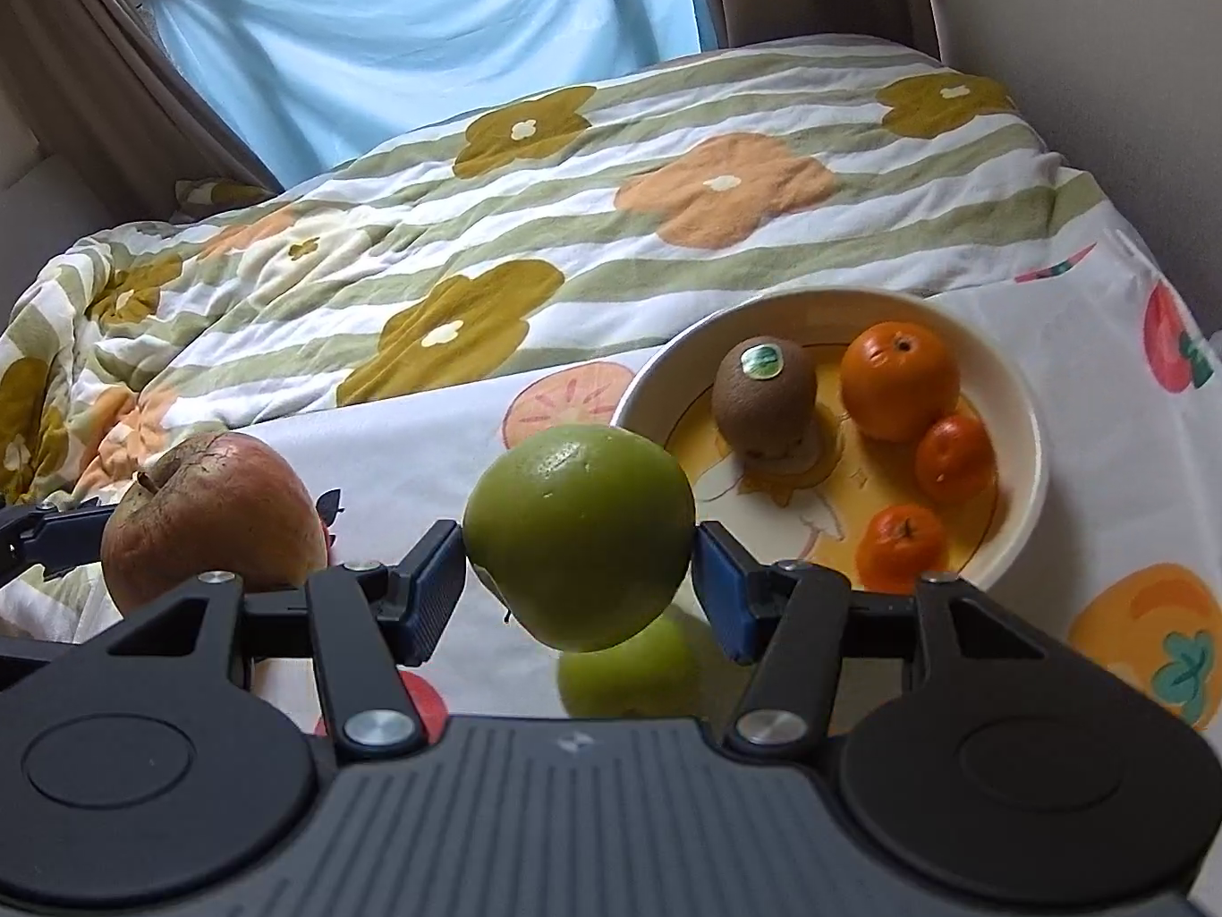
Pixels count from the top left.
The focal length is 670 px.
<question>If a cord tied at the lens exactly reached the green fruit at pixel (581, 522), would it be too short for the kiwi?</question>
<answer>Yes.</answer>
<question>After rotating the frame by 180°, which direction from the kiwi, right or left, would you look to find the green fruit at pixel (581, 522)?</question>
<answer>Right.</answer>
<question>Which edge of the image, right or left, should be trimmed inward to remove the green fruit at pixel (581, 522) while keeping the kiwi?</question>
<answer>Left.</answer>
<question>In a depth map from this camera where larger values mean farther, would the green fruit at pixel (581, 522) have a smaller value than the kiwi?</question>
<answer>Yes.</answer>
